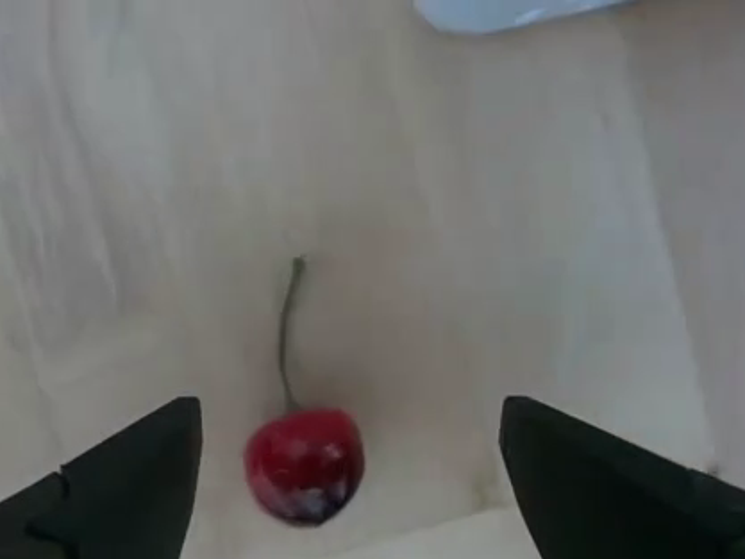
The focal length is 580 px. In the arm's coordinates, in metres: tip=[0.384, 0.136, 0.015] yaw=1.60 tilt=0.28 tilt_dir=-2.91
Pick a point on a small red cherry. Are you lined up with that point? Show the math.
Small red cherry: at (304, 467)
Going straight down, the gripper lands at: (356, 411)
Error right in the image ≈ -0.010 m
Error up in the image ≈ -0.009 m
Image right, in the arm's axes = (cos(yaw), sin(yaw)) = (cos(1.60), sin(1.60)) = (-0.029, 1.000)
Image up, in the arm's axes = (-sin(yaw), cos(yaw)) = (-1.000, -0.029)
Move = error right · image right + error up · image up = -0.010 · (-0.029, 1.000) + (-0.009) · (-1.000, -0.029) = (0.009, -0.010) m
Goal = tip + move = (0.384, 0.136) + (0.009, -0.010) = (0.393, 0.126) m
Length of the move = √(0.009² + (-0.010)²) = 0.013 m
Lined up (within 0.02 m)? 0.013 < 0.02, so yes
